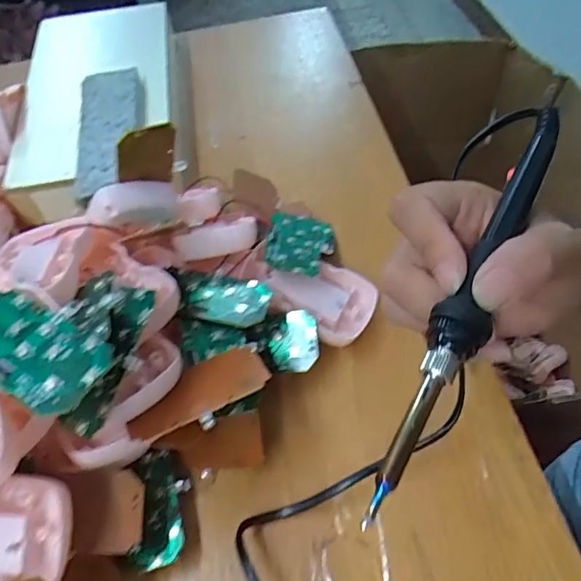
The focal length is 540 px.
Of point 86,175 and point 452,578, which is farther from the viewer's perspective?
point 86,175

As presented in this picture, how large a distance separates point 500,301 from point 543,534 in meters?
0.168

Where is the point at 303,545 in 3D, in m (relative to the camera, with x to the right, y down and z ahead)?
(0.007, 0.140, 0.298)

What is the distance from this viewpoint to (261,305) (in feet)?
1.058

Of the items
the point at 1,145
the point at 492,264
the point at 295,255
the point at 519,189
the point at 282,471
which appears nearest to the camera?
the point at 492,264

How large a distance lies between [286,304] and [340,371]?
0.055 meters

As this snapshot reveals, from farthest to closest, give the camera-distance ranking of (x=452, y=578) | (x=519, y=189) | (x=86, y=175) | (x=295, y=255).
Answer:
1. (x=86, y=175)
2. (x=295, y=255)
3. (x=452, y=578)
4. (x=519, y=189)

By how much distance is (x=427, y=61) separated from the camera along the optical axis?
3.139ft

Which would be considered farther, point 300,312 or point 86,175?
point 86,175

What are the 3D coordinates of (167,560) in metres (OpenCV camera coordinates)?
(-0.064, 0.140, 0.283)

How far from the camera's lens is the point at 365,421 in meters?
0.337

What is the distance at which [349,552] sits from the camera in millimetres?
292

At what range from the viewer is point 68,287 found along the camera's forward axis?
282mm

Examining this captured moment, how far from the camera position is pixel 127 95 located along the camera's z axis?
455 millimetres

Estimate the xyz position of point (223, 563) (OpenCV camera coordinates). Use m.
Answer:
(-0.037, 0.149, 0.297)

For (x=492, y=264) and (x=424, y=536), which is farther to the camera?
(x=424, y=536)

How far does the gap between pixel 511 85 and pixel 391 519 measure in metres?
0.946

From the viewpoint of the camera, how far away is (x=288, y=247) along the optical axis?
0.367 m

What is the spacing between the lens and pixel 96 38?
52.5 centimetres

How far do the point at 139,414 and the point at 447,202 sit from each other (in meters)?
0.179

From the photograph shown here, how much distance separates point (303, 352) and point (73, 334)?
14.8 centimetres

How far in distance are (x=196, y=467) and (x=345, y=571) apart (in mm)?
102

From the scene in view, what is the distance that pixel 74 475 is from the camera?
0.899 feet
